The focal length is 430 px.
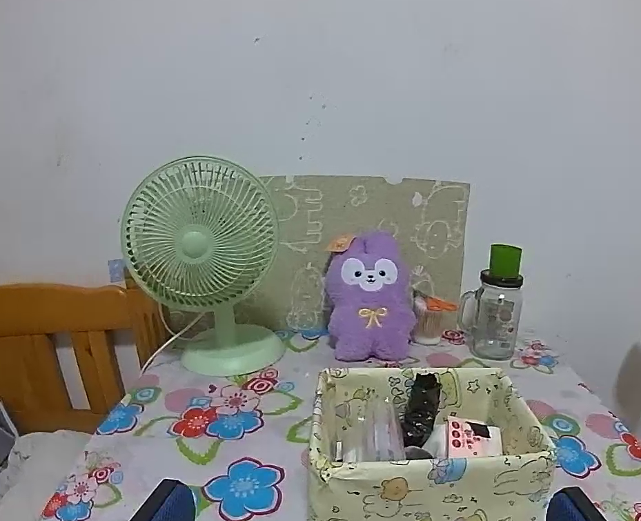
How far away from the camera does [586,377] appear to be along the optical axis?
31.44 inches

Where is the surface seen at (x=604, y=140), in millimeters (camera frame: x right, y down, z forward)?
(544, -276, 692)

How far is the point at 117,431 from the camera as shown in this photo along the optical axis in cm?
46.3

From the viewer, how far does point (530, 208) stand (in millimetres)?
734

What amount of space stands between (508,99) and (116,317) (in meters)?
0.829

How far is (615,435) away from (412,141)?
564mm

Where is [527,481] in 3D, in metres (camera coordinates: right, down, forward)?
(0.160, 0.165, 0.266)

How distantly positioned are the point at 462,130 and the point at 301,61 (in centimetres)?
30.5

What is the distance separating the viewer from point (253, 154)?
729mm

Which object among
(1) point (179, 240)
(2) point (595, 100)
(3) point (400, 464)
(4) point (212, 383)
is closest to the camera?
(3) point (400, 464)

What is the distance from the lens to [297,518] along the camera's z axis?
329 mm

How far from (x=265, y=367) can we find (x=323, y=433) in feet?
1.058

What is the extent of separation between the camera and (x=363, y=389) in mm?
413

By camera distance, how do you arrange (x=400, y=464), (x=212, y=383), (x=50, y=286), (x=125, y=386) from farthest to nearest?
(x=125, y=386)
(x=50, y=286)
(x=212, y=383)
(x=400, y=464)

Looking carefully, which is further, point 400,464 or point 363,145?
point 363,145

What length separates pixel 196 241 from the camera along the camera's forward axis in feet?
1.705

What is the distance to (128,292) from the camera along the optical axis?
736mm

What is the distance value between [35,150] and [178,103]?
327 mm

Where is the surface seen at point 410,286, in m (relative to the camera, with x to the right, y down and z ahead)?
(0.166, 0.047, 0.771)

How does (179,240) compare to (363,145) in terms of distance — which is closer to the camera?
(179,240)

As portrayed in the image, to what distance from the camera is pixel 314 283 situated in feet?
2.546

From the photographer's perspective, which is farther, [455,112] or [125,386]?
[125,386]

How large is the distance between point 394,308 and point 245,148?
0.377 meters
